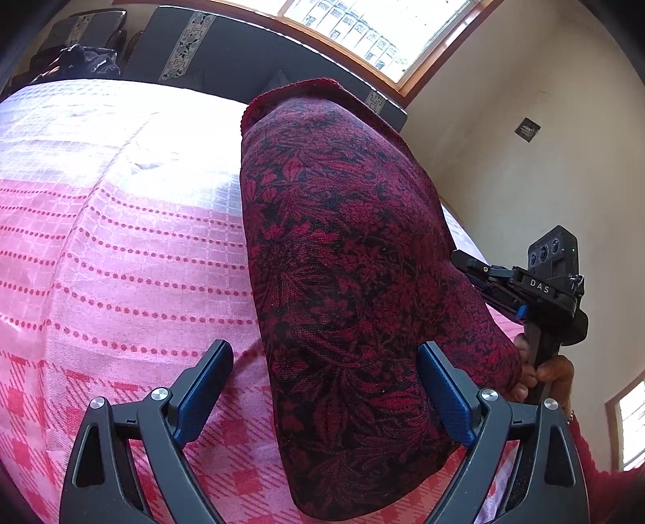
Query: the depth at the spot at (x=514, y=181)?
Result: About 1.299 metres.
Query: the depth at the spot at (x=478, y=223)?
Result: About 1.546 metres.
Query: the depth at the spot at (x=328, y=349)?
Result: About 0.090 metres.
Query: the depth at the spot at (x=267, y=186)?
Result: About 0.123 metres.
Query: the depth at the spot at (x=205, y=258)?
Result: About 0.166 metres.
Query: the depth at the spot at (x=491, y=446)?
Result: About 0.044 metres.
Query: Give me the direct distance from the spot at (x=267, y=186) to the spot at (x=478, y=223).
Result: About 1.869 metres.
